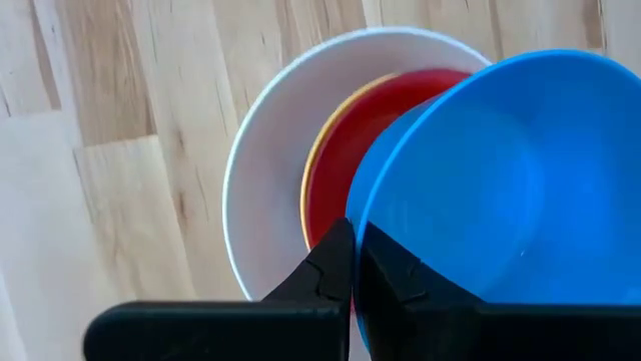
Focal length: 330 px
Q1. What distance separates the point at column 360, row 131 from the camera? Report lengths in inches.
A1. Approximately 5.4 in.

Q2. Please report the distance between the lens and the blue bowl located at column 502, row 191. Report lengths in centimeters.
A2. Approximately 13.4 cm.

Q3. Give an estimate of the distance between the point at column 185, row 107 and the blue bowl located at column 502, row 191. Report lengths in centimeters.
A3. Approximately 16.9 cm.

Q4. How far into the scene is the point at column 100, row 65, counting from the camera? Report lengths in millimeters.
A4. Approximately 177 mm.

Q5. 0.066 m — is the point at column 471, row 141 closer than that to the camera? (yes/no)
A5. No.

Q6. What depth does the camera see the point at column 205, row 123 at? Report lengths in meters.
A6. Approximately 0.188 m.

